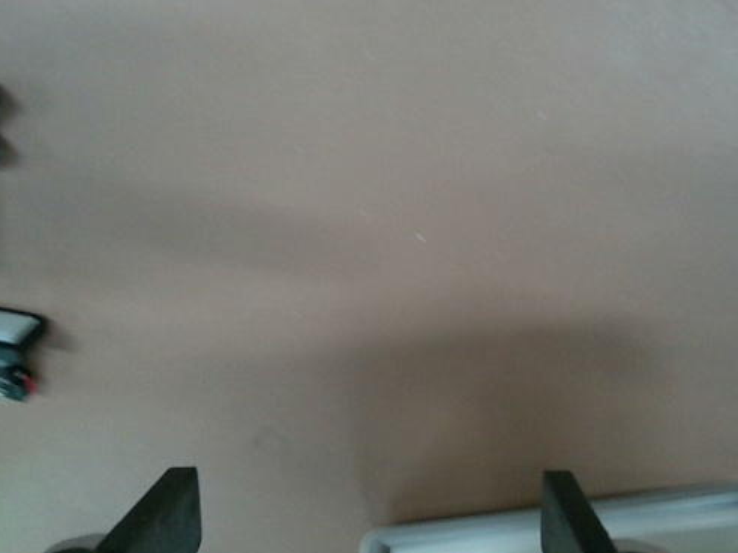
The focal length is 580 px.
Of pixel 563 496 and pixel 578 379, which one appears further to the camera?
pixel 578 379

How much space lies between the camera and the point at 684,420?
37.1cm

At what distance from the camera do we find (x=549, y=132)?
31.1 cm

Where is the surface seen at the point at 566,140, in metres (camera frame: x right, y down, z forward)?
(0.108, -0.075, 0.312)

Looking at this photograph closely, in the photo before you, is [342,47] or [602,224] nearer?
[342,47]

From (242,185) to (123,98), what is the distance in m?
0.078

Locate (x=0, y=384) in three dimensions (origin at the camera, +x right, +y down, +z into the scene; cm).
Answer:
(-23.9, 7.0, 39.0)

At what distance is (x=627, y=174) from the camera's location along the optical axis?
315mm

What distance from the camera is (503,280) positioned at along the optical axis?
1.137 ft

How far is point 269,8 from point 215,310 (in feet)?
0.593

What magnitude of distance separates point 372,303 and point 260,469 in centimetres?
15.8

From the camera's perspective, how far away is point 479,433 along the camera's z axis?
1.282ft

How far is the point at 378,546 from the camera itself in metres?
0.407

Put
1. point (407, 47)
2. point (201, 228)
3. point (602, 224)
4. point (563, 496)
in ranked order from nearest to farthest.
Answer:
point (563, 496) < point (407, 47) < point (602, 224) < point (201, 228)

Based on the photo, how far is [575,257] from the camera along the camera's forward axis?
0.336m

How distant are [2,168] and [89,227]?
0.057 metres

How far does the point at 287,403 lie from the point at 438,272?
0.458ft

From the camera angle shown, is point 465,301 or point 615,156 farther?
point 465,301

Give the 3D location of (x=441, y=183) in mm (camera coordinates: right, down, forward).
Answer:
(41, -53, 328)

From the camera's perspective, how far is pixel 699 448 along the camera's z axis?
1.243ft

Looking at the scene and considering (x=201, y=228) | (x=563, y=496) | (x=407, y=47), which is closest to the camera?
(x=563, y=496)

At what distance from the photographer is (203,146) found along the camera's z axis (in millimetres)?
334

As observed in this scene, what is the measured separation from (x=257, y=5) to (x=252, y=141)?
7.0cm
